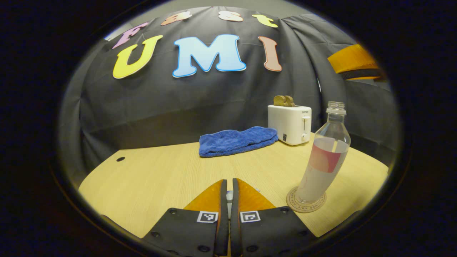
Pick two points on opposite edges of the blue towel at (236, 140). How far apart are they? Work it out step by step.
Real span: about 32.7 cm
Endpoints: (200, 145), (277, 136)
Apparent span = sqrt((277 - 200)^2 + (145 - 136)^2) = 78 px
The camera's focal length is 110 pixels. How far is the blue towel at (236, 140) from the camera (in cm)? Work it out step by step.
Depth = focal length * real span / apparent span = 110 * 32.7 / 78 = 46.1 cm
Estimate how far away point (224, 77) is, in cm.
49.2
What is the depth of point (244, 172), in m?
0.286
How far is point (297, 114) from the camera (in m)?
0.350
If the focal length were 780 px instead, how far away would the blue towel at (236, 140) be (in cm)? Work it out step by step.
Depth = focal length * real span / apparent span = 780 * 32.7 / 78 = 327.0 cm
